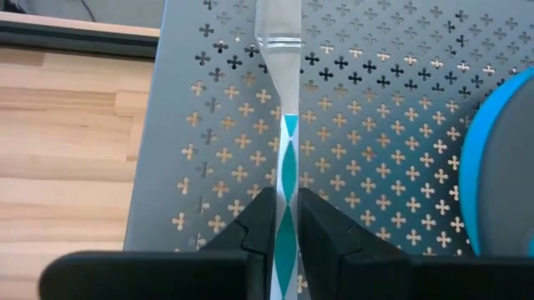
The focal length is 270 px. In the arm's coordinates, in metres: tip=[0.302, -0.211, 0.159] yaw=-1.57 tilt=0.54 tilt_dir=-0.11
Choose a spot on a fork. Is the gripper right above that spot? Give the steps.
Fork: at (285, 171)
Where the gripper would land: (291, 197)
Error right in the picture ~ -0.002 m
Error up in the picture ~ 0.010 m
Picture right, in the arm's axes = (cos(yaw), sin(yaw)) = (cos(-1.57), sin(-1.57)) = (0.001, -1.000)
Picture up, in the arm's axes = (-sin(yaw), cos(yaw)) = (1.000, 0.001)
Move = error right * picture right + error up * picture up = -0.002 * (0.001, -1.000) + 0.010 * (1.000, 0.001) = (0.010, 0.002) m
New position = tip + move = (0.302, -0.211) + (0.010, 0.002) = (0.312, -0.209) m
Length of the move = sqrt(0.010**2 + 0.002**2) = 0.010 m
Lined up (within 0.02 m)? 0.010 < 0.02, so yes
